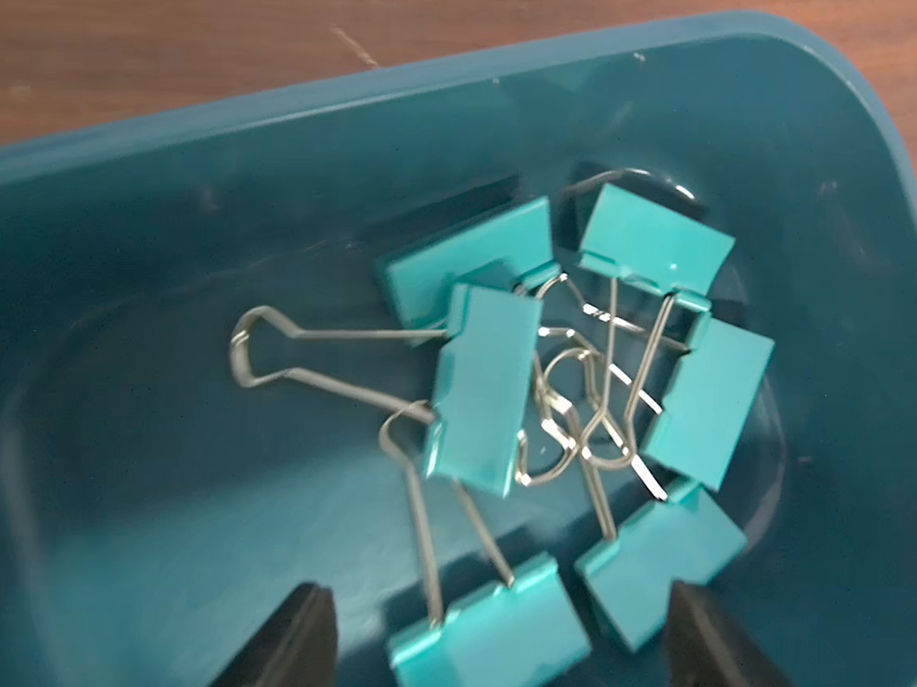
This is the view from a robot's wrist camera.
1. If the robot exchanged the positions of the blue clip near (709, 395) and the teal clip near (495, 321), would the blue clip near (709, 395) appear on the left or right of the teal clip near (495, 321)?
Left
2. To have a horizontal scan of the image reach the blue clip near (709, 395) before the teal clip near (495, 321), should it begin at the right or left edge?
Right
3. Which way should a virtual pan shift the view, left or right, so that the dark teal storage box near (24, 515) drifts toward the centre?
Left
